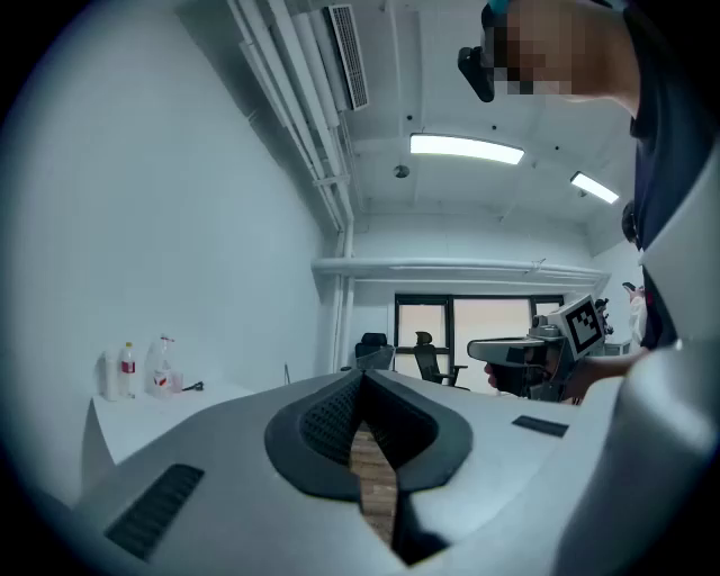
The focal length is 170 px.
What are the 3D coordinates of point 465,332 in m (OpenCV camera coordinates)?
(1.727, 0.762, 2.535)

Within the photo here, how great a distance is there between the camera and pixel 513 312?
2480mm

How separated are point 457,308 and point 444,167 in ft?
7.40

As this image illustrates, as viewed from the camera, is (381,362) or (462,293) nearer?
(381,362)

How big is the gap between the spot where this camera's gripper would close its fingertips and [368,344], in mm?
2339

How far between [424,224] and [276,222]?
2.26m

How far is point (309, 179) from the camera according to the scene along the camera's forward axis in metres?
2.12

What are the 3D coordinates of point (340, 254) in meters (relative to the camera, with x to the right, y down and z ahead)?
(-0.334, -0.498, 2.568)

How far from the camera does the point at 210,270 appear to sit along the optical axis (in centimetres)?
86.6

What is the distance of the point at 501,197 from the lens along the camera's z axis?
2.29 metres

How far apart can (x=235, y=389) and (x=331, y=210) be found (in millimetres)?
2269

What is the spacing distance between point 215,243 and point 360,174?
223.0 centimetres

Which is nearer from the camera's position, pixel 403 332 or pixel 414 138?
pixel 414 138

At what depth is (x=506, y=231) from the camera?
8.142 ft

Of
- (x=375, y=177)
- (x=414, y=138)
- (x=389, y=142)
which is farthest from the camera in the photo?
(x=375, y=177)

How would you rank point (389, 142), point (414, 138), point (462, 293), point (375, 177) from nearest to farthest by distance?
point (414, 138) → point (389, 142) → point (375, 177) → point (462, 293)

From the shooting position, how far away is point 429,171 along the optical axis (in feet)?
7.04

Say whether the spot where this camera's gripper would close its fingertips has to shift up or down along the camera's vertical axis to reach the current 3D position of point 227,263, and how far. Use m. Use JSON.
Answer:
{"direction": "up", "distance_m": 0.216}

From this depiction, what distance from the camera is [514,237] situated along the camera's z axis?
7.982 ft

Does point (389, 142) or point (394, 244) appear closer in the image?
point (389, 142)

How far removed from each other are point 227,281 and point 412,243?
2434 mm

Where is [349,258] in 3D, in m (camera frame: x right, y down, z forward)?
(-0.170, -0.389, 2.251)

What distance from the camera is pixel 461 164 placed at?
192.2 centimetres

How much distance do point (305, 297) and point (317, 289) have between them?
402mm

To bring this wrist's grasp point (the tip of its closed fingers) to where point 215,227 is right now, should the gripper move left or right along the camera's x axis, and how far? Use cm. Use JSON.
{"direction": "left", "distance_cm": 96.5}

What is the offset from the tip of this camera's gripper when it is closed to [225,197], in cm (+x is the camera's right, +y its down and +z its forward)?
(-95.7, -67.9, 79.9)

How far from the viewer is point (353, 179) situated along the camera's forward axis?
2166 millimetres
